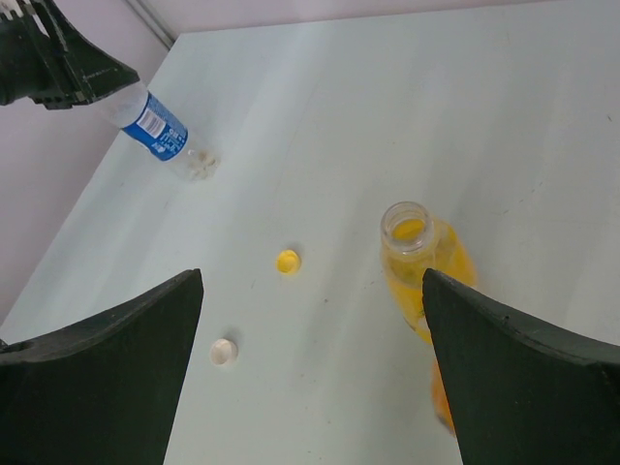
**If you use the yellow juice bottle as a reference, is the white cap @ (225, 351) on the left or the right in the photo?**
left

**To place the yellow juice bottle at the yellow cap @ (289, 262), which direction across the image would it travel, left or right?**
left

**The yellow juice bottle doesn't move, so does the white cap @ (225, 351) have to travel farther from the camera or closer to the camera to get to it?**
closer

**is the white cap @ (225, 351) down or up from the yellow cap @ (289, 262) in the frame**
down

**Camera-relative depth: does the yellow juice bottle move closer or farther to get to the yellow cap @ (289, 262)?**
farther

